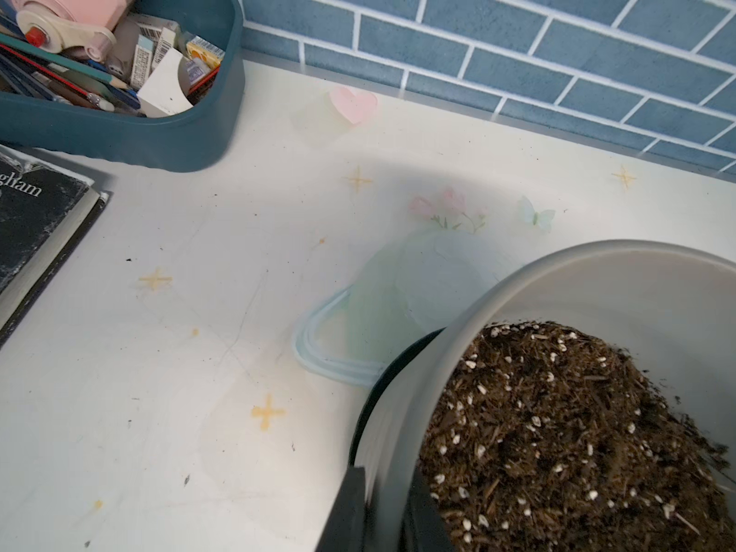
In this picture, how far from the camera is the surface at (420, 115), in centimetres?
approx. 36.5 centimeters
Range to the surface at (108, 514), in centimetres?
approx. 20.0 centimeters
Does the surface at (154, 485) or the surface at (409, 284) sit farther from the camera?
the surface at (409, 284)
